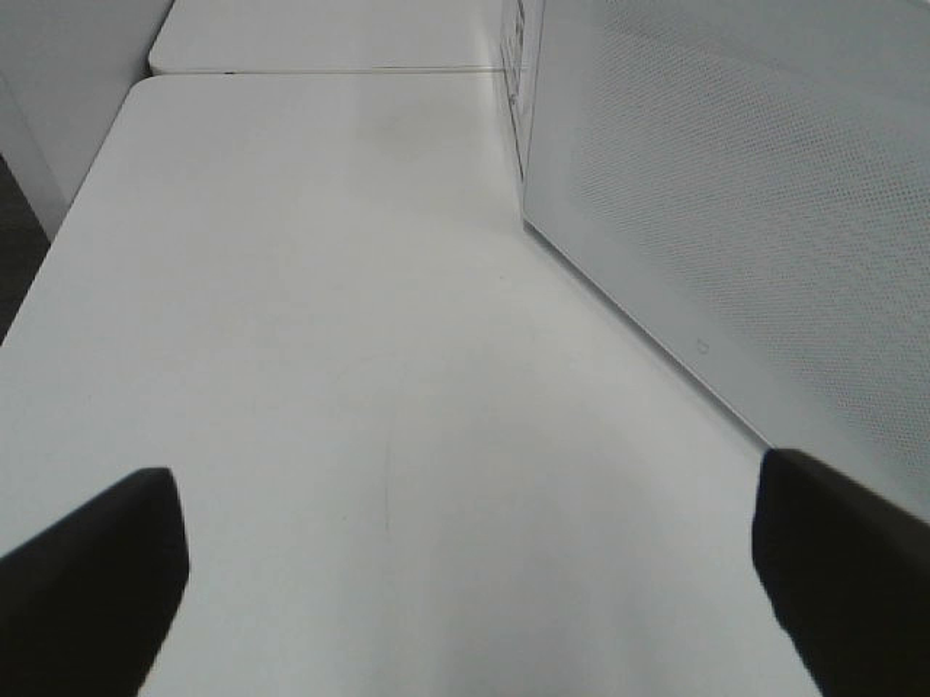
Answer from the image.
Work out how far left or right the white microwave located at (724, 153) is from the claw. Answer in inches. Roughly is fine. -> The side offset from the fingertips to the white microwave located at (724, 153) works out to 5 inches to the right.
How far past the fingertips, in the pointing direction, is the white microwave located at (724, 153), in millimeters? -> The forward distance from the fingertips along the gripper's pointing direction to the white microwave located at (724, 153) is 246 millimeters.
